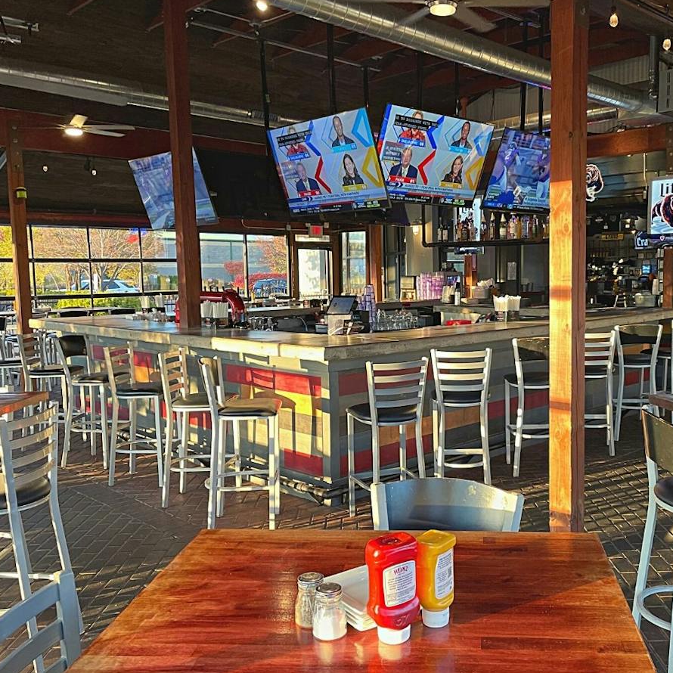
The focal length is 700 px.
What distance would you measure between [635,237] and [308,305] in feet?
17.0

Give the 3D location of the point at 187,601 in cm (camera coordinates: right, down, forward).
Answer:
(-36, 63, 165)

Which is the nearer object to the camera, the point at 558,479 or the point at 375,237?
the point at 558,479

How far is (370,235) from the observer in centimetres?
1361

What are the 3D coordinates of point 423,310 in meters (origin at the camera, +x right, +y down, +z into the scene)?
(1.32, -0.40, 10.66)

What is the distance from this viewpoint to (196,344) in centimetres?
578

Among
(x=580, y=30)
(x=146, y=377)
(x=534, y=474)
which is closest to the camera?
(x=580, y=30)

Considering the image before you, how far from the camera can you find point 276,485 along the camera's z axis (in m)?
4.35

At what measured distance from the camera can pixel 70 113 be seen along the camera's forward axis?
9486 mm

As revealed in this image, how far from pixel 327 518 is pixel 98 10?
6.36 meters

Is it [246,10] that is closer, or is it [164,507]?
[164,507]

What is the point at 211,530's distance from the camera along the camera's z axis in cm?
207

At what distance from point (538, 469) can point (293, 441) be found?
201 cm

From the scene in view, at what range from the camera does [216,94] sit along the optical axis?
975 cm

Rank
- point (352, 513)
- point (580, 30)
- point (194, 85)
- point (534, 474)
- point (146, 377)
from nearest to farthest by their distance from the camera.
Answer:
point (580, 30) < point (352, 513) < point (534, 474) < point (146, 377) < point (194, 85)

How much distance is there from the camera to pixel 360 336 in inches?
212

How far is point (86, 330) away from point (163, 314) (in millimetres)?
999

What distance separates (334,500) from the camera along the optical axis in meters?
4.86

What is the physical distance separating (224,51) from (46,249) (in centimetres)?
585

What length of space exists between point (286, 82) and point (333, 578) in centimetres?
940

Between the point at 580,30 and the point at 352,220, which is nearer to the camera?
the point at 580,30

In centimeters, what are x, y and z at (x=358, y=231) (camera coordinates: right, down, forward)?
(47, -230, 1524)

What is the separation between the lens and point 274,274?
51.9 ft
